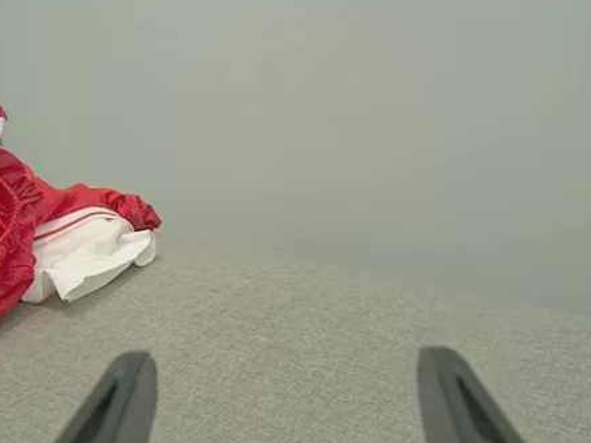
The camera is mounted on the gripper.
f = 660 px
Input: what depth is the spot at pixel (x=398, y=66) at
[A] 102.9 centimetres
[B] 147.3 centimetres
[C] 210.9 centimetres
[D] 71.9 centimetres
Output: [D]
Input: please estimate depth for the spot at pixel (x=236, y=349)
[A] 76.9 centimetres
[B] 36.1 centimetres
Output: [B]
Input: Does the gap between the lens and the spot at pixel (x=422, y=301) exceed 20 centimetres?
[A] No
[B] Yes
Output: [B]
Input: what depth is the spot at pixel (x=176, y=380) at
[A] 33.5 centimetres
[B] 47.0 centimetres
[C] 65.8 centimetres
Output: [A]
